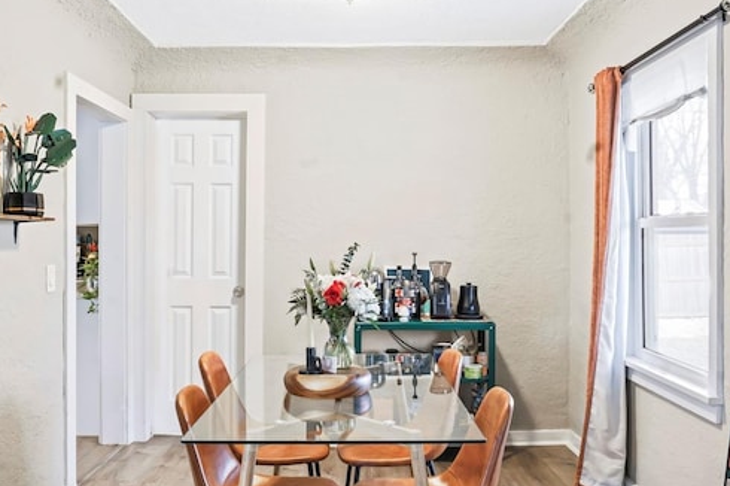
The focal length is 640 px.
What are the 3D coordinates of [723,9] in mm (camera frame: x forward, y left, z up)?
(2415, -1306, 850)

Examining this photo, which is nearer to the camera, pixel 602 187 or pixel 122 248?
pixel 602 187

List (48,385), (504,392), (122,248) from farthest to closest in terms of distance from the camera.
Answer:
(122,248)
(48,385)
(504,392)

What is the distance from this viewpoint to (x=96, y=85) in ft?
11.3

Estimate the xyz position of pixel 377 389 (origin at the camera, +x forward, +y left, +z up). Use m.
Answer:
(2.41, -0.05, -0.55)

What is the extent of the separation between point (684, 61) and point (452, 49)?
1.61m

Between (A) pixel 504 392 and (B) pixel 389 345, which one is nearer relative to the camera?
(A) pixel 504 392

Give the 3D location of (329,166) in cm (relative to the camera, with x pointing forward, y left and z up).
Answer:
(409, 22, 49)

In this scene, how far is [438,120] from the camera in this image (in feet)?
13.5

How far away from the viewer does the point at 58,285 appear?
297 cm

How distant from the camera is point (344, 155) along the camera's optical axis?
161 inches

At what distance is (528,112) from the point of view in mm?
4118

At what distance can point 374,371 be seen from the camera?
2693 mm

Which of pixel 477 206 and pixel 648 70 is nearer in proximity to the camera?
pixel 648 70

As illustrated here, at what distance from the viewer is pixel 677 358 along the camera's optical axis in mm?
2960

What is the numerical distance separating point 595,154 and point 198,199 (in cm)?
243

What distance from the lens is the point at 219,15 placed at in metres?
3.51

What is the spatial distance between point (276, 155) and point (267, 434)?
99.3 inches

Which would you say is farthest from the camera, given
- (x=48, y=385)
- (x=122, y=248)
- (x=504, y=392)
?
(x=122, y=248)

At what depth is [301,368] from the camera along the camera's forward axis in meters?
2.40

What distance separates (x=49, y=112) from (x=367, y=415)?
6.71 ft

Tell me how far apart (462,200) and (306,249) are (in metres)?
1.04

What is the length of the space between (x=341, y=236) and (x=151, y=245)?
3.97ft
